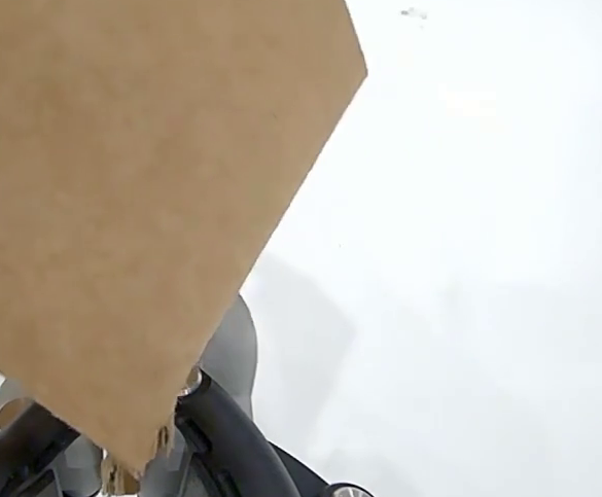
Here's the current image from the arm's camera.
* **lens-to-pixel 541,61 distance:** 297 millimetres.
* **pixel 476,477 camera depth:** 228 millimetres.
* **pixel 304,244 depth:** 255 millimetres.
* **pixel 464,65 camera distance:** 295 millimetres.
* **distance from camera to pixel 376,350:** 241 millimetres.
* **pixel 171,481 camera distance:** 83 millimetres.
